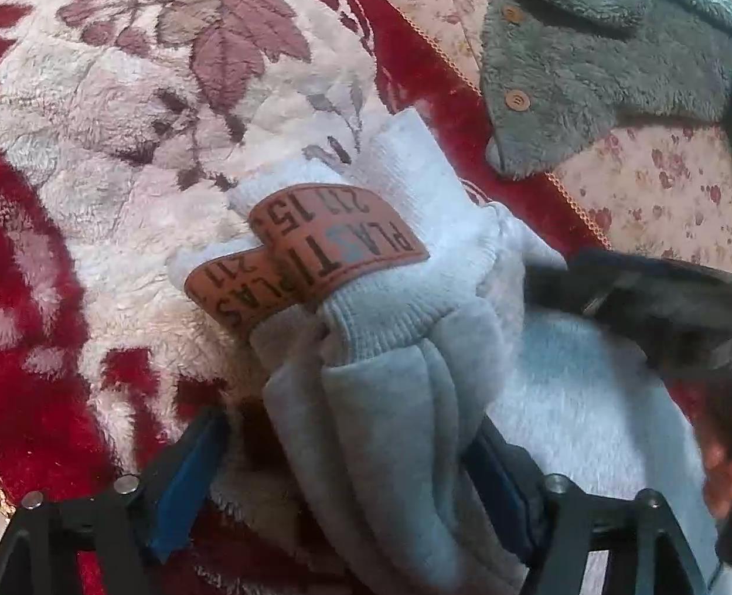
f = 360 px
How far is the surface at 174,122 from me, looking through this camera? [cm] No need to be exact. 15 centimetres
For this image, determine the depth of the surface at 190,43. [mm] 148 millimetres
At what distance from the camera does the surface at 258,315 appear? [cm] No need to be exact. 10 centimetres
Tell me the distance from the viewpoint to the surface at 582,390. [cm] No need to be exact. 14 centimetres
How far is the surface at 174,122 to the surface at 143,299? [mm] 97 millimetres
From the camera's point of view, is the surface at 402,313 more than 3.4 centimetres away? yes
